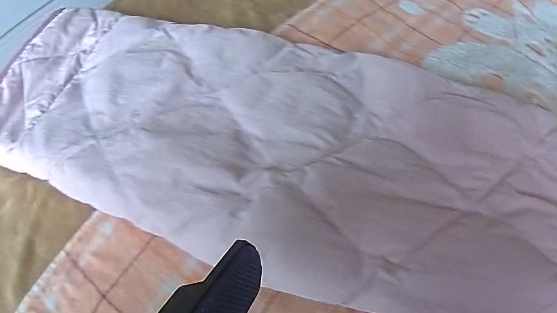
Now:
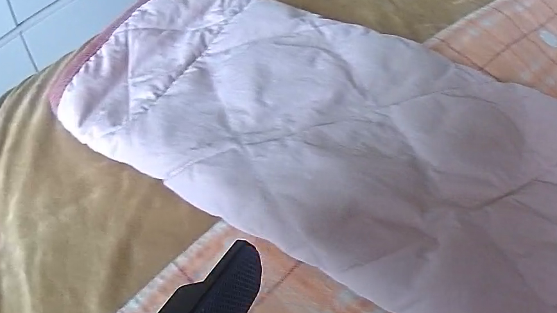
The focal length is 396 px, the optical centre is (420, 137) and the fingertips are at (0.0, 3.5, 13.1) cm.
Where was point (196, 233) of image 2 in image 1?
[80, 222]
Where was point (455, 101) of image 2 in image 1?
[282, 76]
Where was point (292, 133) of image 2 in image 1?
[136, 124]
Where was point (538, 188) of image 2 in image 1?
[366, 145]
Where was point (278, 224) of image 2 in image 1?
[123, 200]
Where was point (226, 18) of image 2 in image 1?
[98, 38]
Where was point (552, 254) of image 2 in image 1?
[372, 205]
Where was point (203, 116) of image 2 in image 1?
[73, 122]
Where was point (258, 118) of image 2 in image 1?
[113, 117]
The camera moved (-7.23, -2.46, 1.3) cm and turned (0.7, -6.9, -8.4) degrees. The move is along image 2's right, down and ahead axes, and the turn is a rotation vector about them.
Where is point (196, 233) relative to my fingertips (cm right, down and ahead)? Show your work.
Match in image 1: (80, 222)
Lens distortion: noticeable, but triangulation still works here
Corrected for the turn = (80, 222) rotated by (-0.7, 6.9, 8.4) degrees = (147, 176)
Disparity in y = 176 − 233 = -57 px
Pixels from centre = 176 − 137 = 39 px
Depth = (focal length × move down − pixels from centre × move ahead) / disparity = (396 × (-2.46) − 39 × 1.3) / (-57) = (-974.16 − 50.7) / (-57) = -1024.86 / (-57) = 18.0 cm
Right of the camera ≈ -11.8 cm
Down from the camera ≈ 5.0 cm
From the fingertips = (right, down, depth) − fingertips = (-11.8, 5.0, 18.0) − (0.0, 3.5, 13.1) = (-11.8, 1.5, 4.9) cm
If I closed now, would that point be between the fingertips? no
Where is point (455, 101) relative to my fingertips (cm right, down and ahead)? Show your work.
Match in image 1: (282, 76)
Lens distortion: small
Corrected for the turn = (282, 76) rotated by (-0.7, 6.9, 8.4) degrees = (343, 67)
Disparity in x = 343 − 455 = -112 px
Pixels from centre = 343 − 420 = -77 px
Depth = (focal length × move right − pixels from centre × move ahead) / disparity = (396 × (-7.23) − (-77) × 1.3) / (-112) = (-2863.08 − (-100.1)) / (-112) = -2762.98 / (-112) = 24.7 cm
Right of the camera = (x − centre x) × depth / focal length = (455 − 420) × 24.7 / 396 = 2.2 cm
Down from the camera = (y − centre y) × depth / focal length = (101 − 137) × 24.7 / 396 = -2.2 cm
From the fingertips = (right, down, depth) − fingertips = (2.2, -2.2, 24.7) − (0.0, 3.5, 13.1) = (2.2, -5.7, 11.6) cm
If I closed now, would that point be between the fingertips? no
